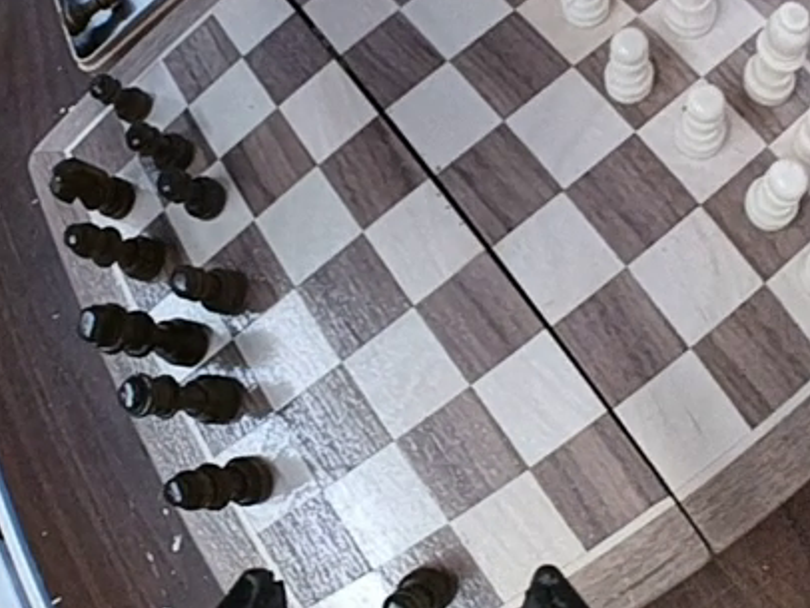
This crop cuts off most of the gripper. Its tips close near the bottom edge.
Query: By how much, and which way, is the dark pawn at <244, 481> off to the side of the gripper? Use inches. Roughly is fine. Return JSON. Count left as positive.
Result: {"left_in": 2}
